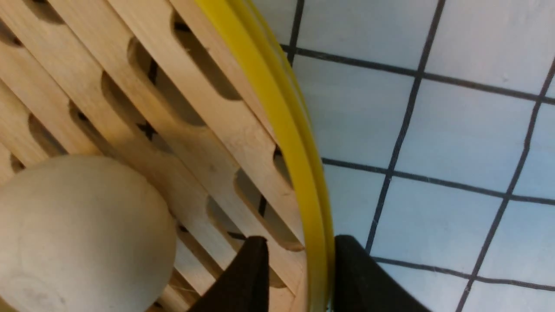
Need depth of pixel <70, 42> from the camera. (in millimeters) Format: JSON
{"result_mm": 116}
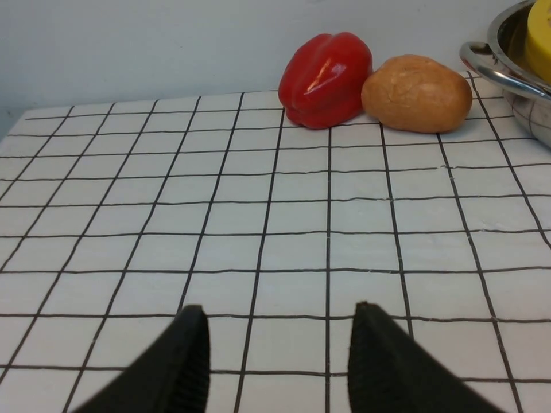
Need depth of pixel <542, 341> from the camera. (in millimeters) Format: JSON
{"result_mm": 283}
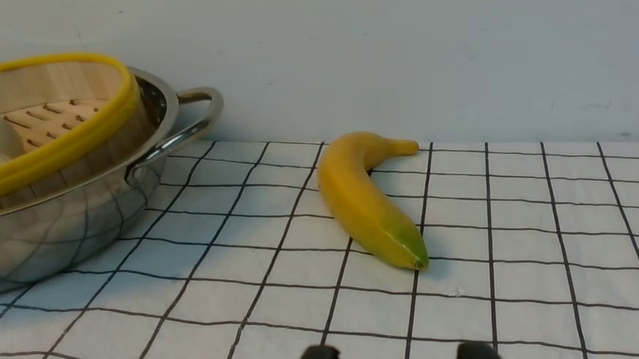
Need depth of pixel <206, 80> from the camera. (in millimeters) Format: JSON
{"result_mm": 589}
